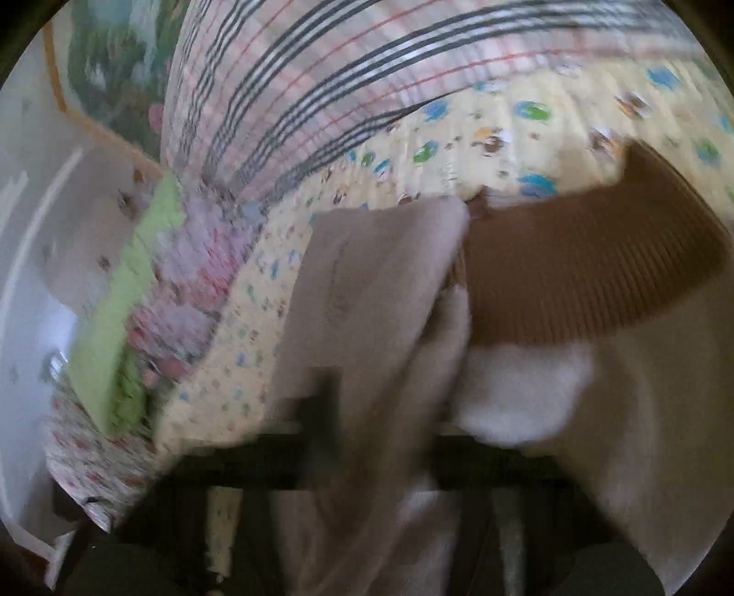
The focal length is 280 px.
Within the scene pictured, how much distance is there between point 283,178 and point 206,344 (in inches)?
15.81

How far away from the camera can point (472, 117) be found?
175 mm

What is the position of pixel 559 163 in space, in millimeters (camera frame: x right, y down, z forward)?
(123, -89, 130)

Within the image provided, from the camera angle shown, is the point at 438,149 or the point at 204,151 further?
the point at 204,151

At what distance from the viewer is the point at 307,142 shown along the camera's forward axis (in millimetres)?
343

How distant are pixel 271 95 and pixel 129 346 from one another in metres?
0.65

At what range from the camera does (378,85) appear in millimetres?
231

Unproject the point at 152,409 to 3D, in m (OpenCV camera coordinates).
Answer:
(-0.578, 0.283, 0.571)

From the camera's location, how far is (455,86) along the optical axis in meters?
0.20

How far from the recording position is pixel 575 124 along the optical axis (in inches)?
4.68

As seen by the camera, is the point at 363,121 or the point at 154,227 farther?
the point at 154,227

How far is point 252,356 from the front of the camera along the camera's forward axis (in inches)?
14.13

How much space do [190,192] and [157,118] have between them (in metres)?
0.51

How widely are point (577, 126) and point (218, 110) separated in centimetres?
42.9

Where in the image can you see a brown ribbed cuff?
(597, 275)

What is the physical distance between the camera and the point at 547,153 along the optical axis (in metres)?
0.14

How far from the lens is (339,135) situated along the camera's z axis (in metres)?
0.32

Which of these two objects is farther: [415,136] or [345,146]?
[345,146]
